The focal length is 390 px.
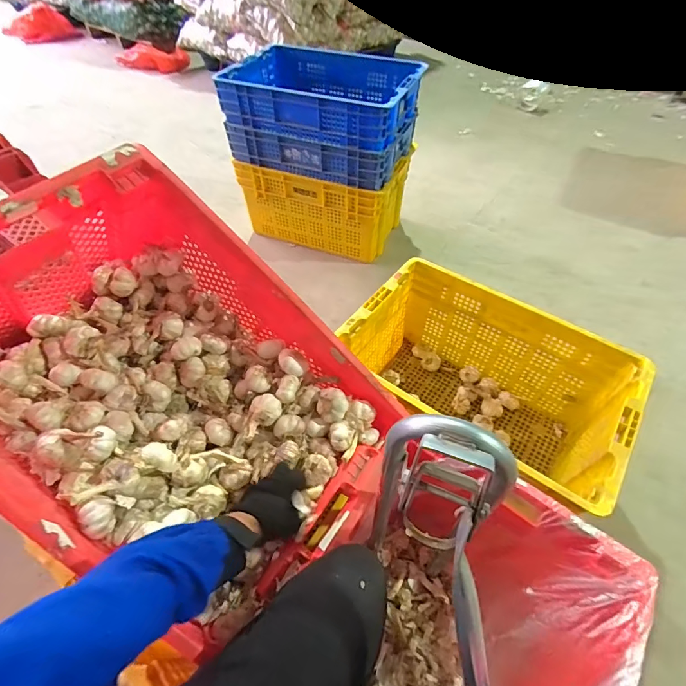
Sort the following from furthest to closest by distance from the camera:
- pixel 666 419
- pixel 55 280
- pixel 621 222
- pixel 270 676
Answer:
1. pixel 621 222
2. pixel 666 419
3. pixel 55 280
4. pixel 270 676

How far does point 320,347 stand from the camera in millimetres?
637

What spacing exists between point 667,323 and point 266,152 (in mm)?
1220

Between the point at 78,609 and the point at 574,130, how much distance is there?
1.915 metres

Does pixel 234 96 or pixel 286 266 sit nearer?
pixel 234 96

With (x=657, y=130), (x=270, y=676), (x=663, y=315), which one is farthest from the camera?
(x=657, y=130)

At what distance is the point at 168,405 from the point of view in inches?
24.63

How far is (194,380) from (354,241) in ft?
2.581

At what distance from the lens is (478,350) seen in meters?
1.002

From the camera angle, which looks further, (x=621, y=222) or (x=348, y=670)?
(x=621, y=222)

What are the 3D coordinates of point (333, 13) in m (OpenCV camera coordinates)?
(-0.037, -1.231, 1.447)

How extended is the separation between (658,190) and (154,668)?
1.770 m

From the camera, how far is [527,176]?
1421 millimetres

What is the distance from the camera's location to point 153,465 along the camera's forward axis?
0.534 meters

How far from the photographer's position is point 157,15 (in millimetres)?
1671

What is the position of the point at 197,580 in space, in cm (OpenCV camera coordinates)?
(-14.0, 22.8, 37.1)

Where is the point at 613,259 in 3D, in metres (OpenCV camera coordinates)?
(0.844, -0.262, 1.207)

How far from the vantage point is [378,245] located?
1.295m

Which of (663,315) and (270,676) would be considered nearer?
(270,676)

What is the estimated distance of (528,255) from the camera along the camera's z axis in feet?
4.106

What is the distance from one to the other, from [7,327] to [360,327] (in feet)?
1.990

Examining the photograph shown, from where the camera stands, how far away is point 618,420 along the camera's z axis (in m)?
0.683
